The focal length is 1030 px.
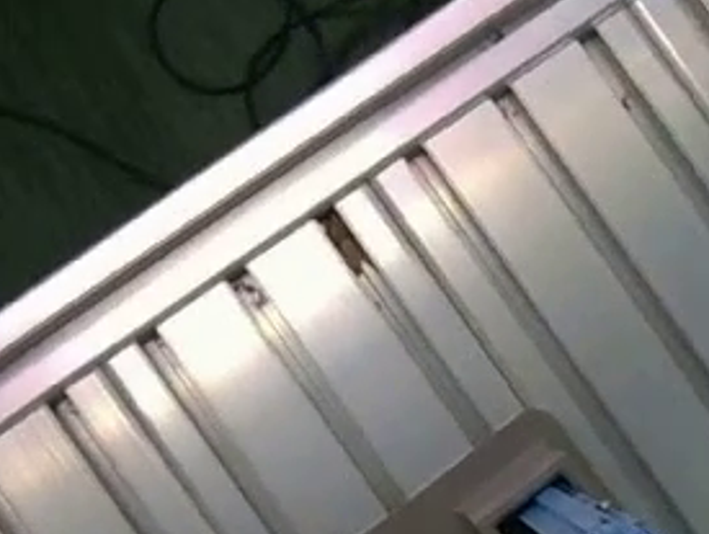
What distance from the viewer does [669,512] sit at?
14.63 inches

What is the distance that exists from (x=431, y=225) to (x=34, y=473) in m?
0.172

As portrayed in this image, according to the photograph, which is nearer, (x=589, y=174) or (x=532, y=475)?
(x=532, y=475)

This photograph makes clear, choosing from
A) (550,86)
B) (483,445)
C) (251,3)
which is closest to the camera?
(483,445)

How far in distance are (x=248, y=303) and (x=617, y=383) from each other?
0.141m

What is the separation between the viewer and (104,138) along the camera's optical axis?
1253mm

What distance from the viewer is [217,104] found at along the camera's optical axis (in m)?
1.258

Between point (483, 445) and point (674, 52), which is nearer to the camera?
point (483, 445)

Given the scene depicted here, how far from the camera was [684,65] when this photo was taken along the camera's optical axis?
391 millimetres

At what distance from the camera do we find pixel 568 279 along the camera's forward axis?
1.251 feet

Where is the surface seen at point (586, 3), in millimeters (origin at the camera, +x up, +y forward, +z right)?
(99, 393, 88)

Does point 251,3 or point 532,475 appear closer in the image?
point 532,475

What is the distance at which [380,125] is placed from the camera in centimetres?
39.1

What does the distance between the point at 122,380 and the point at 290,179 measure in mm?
97

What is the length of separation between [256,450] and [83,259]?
94 mm

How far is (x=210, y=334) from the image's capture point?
14.94 inches

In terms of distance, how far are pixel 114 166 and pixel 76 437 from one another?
908 mm

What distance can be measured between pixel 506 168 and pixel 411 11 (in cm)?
92.2

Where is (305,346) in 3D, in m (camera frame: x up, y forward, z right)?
(-0.030, 0.379, -0.018)

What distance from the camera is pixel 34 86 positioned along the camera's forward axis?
1.259 meters

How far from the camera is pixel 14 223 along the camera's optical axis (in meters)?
1.242

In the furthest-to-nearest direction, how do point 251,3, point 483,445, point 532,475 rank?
1. point 251,3
2. point 483,445
3. point 532,475

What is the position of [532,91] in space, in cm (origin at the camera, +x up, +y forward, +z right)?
(6.5, 39.0, 6.7)
